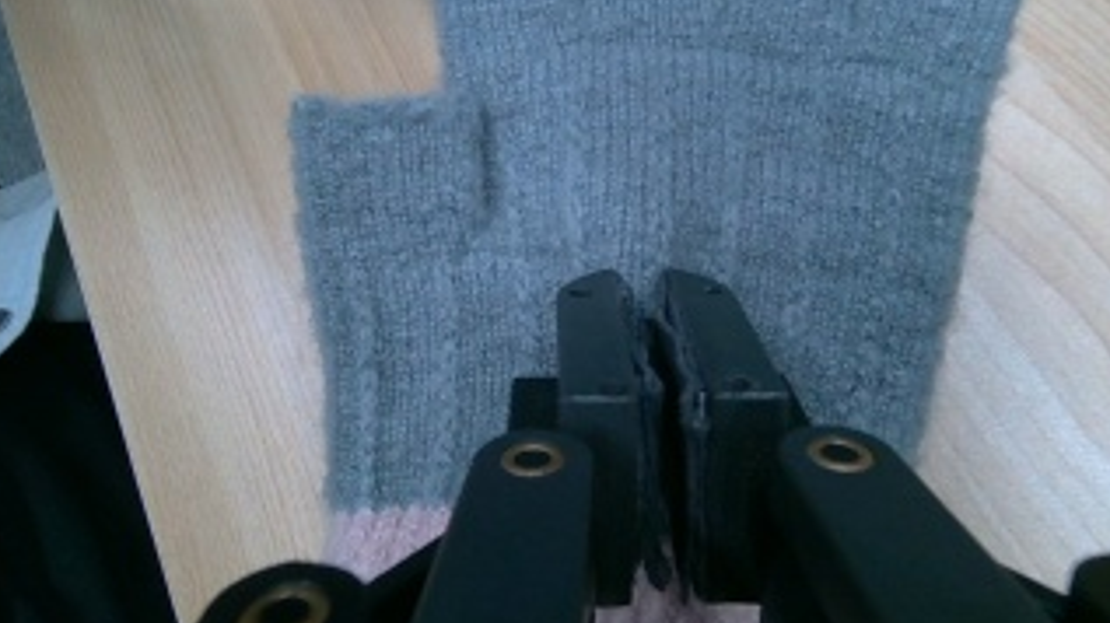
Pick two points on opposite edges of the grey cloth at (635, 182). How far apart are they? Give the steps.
Real size ≈ 9.9 cm
Edges: (302, 220), (977, 144)
Apparent size = √((977 − 302)² + (220 − 144)²) = 679 px
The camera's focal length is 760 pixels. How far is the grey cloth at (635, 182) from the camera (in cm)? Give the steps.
Depth = focal length × real size ÷ apparent size = 760 × 9.9 ÷ 679 = 11.1 cm
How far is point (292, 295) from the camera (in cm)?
20.7
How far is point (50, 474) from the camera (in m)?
0.23
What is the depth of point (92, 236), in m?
0.22
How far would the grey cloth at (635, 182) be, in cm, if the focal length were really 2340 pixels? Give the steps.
Depth = focal length × real size ÷ apparent size = 2340 × 9.9 ÷ 679 = 34.1 cm
